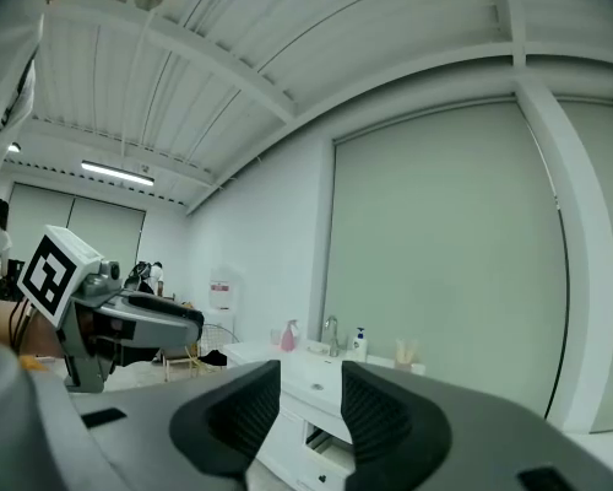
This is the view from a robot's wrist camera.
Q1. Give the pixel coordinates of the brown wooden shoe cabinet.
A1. can't see any brown wooden shoe cabinet

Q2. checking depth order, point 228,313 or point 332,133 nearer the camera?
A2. point 332,133

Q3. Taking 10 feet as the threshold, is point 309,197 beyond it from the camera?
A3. no

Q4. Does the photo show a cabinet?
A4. yes

